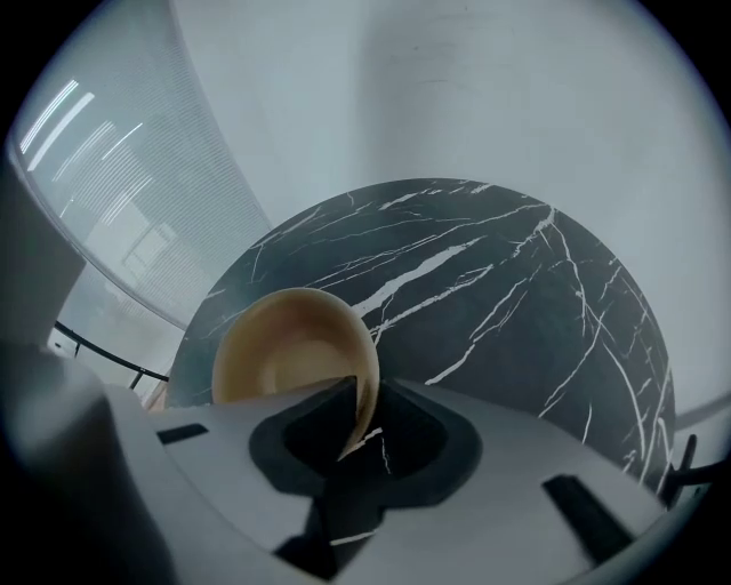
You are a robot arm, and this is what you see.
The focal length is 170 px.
Give the depth of point (306,201) relative to the camera.
About 110.2 cm
Point (342,251) is how far from the camera?
About 22.4 cm
Find which of point (287,154) and point (343,149) lies farther from the camera.
Point (287,154)
How far does point (216,376) lie from the point of view of this shot?
About 11.6 cm
Need the closer of point (366,151) and point (465,210) to the camera.
Point (465,210)
